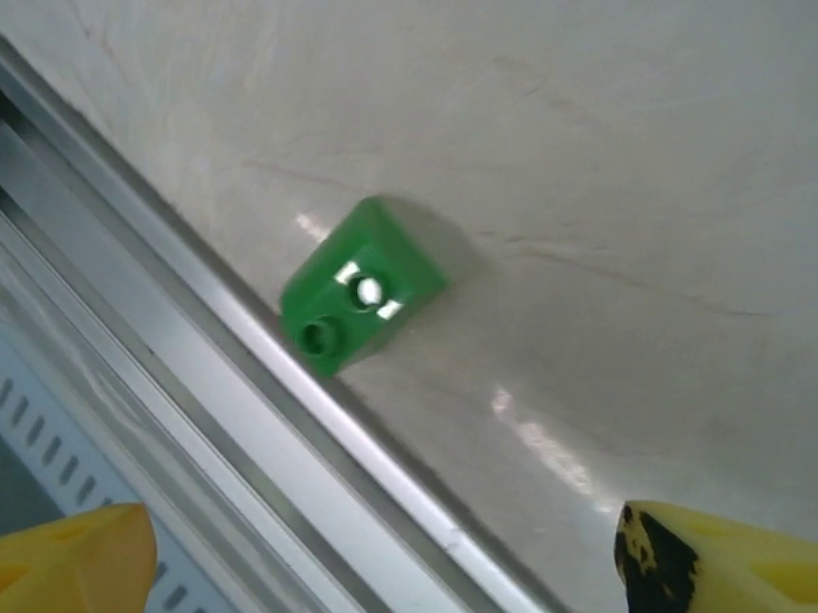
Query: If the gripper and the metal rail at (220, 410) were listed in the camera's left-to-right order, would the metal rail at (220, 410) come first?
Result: yes
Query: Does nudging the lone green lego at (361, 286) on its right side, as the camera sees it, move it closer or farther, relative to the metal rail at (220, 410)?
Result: closer
